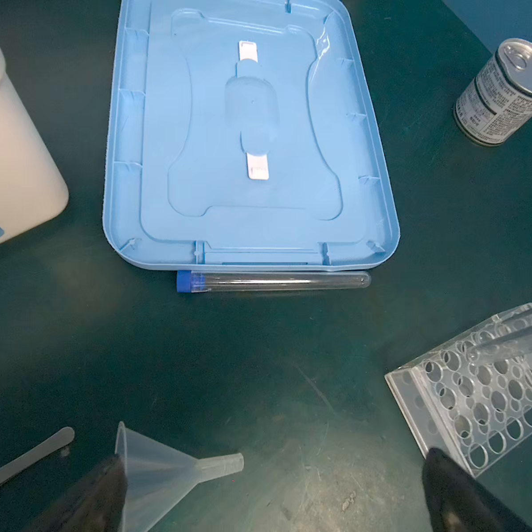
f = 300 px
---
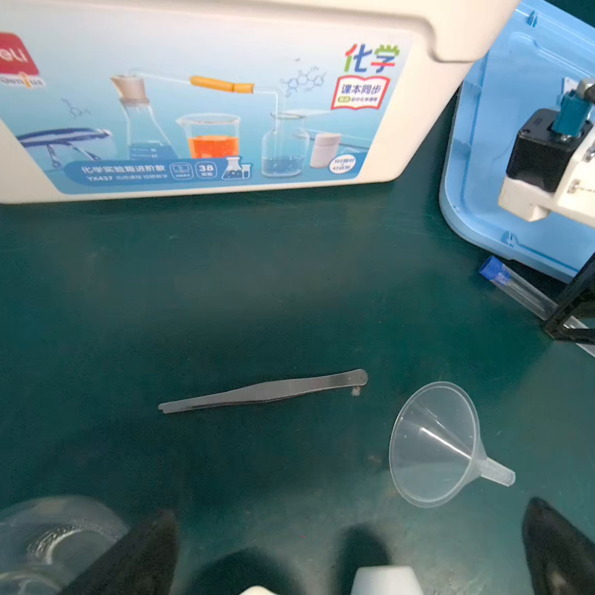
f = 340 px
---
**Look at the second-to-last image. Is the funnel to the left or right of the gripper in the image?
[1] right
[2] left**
[2] left

